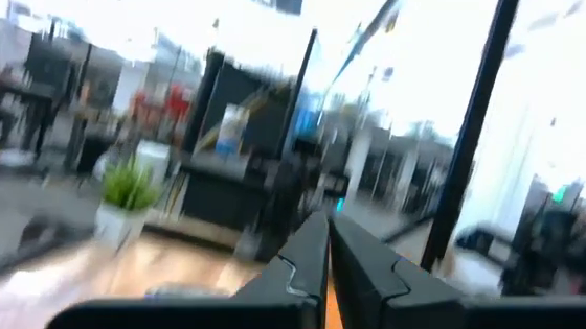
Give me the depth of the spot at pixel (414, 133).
349cm
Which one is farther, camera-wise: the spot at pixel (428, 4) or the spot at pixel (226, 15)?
The spot at pixel (226, 15)
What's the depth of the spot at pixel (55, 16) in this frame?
315cm
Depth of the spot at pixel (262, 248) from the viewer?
72cm
